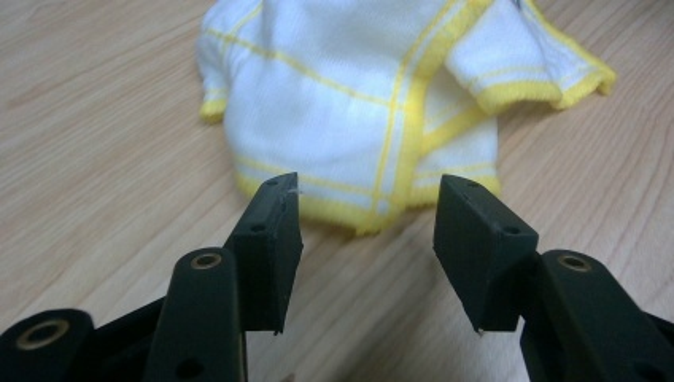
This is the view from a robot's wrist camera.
What's the camera's distance to the cloth at x=358, y=102? [centimetres] Return JSON.
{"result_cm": 11.3}
Which is nearest the camera out of point x=131, y=38 and point x=67, y=158? Return JSON.
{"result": "point x=67, y=158"}
Determine the additional camera distance of point x=64, y=70 over point x=401, y=296. [centimetres] Return JSON.
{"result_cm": 5.7}
need distance the cloth at x=358, y=102 to point x=666, y=217
[centimetres] Return JSON.
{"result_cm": 10.9}
Estimate the distance between the camera and point x=253, y=124. [centimetres] Return JSON.
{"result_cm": 11.8}
Along the viewing direction, how far away is point x=666, y=217? [centimetres] Return JSON.
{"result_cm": 11.3}
